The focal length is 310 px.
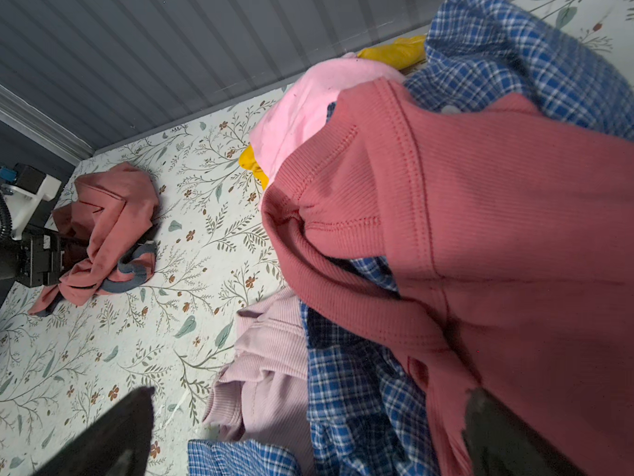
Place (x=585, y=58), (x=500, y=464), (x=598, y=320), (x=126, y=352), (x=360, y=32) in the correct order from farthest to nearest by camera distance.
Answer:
(x=360, y=32)
(x=126, y=352)
(x=585, y=58)
(x=598, y=320)
(x=500, y=464)

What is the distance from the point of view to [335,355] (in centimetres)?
16.6

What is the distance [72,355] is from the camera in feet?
1.485

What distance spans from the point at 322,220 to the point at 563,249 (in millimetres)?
97

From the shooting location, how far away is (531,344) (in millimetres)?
121

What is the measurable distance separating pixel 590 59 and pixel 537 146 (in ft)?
0.235

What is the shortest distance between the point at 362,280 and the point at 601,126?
0.117 meters

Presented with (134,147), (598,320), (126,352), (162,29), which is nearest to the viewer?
(598,320)

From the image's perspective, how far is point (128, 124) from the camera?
69.8 centimetres

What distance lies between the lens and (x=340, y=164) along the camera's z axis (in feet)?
0.513

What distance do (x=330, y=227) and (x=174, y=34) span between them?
1.659ft

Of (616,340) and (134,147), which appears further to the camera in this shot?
(134,147)

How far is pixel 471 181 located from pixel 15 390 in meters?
0.679

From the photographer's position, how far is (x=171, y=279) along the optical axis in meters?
0.421

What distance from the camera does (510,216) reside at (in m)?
0.115

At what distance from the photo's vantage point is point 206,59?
0.520 metres

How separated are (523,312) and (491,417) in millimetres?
53

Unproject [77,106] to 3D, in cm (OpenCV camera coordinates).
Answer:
(-52.5, -27.0, 67.0)

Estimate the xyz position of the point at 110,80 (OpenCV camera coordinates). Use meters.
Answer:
(-0.397, -0.284, 0.589)

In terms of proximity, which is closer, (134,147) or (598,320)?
(598,320)

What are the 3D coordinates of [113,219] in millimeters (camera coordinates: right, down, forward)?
(-299, -26, 455)

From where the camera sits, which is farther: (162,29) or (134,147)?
(134,147)

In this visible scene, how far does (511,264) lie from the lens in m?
0.118
